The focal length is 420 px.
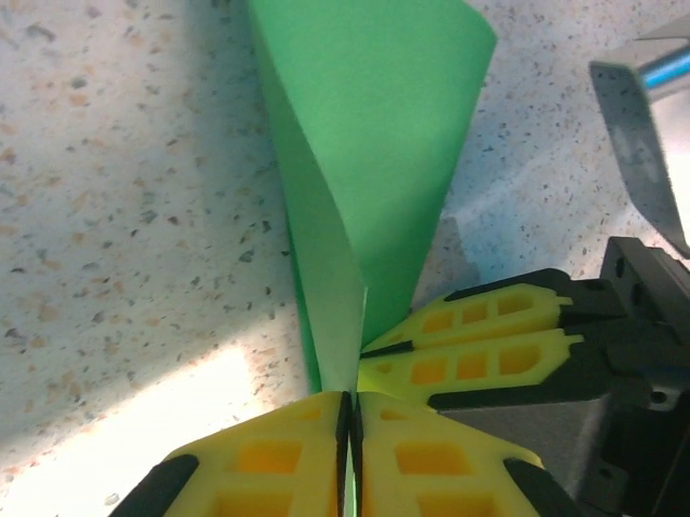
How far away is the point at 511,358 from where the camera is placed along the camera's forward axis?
10.8cm

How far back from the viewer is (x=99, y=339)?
10.0cm

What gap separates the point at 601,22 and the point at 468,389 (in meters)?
0.171

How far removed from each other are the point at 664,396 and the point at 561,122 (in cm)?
12.4

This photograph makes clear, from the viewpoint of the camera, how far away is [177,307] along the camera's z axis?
10.8 cm

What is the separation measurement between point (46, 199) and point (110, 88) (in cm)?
2.8

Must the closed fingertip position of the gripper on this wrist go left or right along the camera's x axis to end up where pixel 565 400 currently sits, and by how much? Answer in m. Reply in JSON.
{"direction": "right", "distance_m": 0.045}

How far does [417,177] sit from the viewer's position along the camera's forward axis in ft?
0.457

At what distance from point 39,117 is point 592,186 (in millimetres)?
206

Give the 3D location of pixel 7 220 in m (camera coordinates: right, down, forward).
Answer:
(-0.071, -0.008, 0.088)

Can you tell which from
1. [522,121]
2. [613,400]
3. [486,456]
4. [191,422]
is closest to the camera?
[486,456]

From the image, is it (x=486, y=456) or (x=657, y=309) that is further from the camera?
(x=657, y=309)

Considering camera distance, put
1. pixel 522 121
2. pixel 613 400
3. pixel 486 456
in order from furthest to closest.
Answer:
pixel 522 121 → pixel 613 400 → pixel 486 456

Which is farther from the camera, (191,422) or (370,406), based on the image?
(191,422)

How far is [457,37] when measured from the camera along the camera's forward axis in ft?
0.456

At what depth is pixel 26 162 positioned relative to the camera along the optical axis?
0.088 m

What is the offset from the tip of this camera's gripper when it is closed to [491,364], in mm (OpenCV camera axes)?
(36, -7, 13)

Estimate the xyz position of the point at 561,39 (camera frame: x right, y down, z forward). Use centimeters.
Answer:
(8.6, -8.7, 16.5)

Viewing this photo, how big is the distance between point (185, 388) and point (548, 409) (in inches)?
3.51

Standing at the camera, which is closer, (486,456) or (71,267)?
(486,456)

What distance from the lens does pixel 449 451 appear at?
69 mm

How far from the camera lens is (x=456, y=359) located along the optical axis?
113 mm

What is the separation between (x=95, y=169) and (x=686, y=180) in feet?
0.426

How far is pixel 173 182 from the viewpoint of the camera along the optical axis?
103 mm

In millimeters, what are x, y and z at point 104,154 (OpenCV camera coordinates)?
(-55, -23, 94)

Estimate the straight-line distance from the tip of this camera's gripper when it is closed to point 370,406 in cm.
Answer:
1.5

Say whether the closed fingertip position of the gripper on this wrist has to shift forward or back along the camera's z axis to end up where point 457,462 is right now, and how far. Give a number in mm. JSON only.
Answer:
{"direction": "back", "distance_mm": 26}
